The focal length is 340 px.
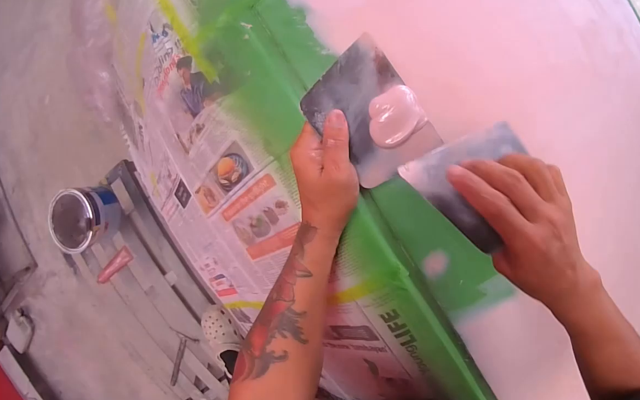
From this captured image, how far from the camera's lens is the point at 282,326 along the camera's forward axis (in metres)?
0.302

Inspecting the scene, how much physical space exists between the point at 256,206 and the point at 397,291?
0.211m

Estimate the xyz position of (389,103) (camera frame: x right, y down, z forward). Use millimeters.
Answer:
(64, -92, 307)

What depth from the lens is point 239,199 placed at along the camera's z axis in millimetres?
466

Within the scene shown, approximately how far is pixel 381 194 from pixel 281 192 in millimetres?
117

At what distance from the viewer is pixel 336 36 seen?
0.378 m

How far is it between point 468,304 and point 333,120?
0.975 feet

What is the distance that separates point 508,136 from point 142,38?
574mm

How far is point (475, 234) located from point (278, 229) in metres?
0.269

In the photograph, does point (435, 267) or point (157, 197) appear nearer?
point (435, 267)

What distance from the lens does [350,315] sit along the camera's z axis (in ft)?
1.421

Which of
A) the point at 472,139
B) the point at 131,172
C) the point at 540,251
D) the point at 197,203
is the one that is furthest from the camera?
the point at 131,172

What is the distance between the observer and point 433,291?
0.395m

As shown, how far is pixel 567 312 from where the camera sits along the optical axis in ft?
0.722

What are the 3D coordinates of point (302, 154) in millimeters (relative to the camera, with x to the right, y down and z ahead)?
(-16, -41, 305)

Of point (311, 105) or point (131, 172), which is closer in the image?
point (311, 105)

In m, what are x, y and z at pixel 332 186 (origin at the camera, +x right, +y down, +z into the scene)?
(0.012, -0.012, 0.303)

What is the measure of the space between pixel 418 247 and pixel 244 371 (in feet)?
0.799

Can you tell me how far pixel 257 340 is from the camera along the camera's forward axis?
30.4 cm

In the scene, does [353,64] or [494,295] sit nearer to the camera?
[353,64]

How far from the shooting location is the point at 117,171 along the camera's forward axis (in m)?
0.945

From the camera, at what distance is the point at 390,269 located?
0.388 metres

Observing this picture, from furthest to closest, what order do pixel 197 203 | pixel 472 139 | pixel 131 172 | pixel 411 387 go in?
pixel 131 172 > pixel 197 203 > pixel 411 387 > pixel 472 139
